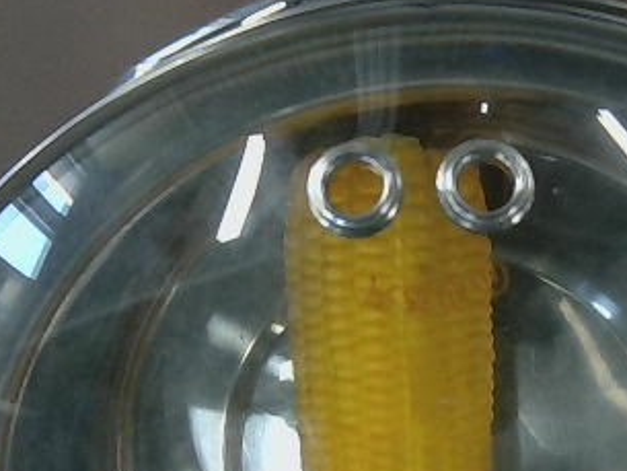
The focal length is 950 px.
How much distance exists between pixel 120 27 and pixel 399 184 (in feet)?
0.476

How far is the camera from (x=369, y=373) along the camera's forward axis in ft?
0.722

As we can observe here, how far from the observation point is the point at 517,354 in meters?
0.269

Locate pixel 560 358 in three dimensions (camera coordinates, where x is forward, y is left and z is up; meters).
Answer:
(0.273, -0.072, -0.036)

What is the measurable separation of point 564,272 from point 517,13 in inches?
3.96

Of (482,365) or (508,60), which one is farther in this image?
(482,365)

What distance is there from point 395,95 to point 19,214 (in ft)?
0.258

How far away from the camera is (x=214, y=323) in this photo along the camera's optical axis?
247mm

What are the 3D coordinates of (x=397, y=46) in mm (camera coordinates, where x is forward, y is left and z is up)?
(187, -16, 36)

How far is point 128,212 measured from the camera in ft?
0.663

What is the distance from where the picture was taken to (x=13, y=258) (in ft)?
0.649

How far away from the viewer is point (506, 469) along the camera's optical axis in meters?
0.270

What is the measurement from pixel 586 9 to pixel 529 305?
4.31 inches

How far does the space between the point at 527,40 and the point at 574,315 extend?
110 millimetres

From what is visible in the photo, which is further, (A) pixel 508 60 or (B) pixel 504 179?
(B) pixel 504 179

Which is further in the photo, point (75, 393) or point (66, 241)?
point (75, 393)

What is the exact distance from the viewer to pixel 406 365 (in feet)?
0.716

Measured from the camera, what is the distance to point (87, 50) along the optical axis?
12.66 inches

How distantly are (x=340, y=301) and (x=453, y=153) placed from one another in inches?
1.68

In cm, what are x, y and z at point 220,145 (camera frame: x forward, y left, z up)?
(20.0, 1.9, 1.8)

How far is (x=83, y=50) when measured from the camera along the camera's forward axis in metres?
0.322
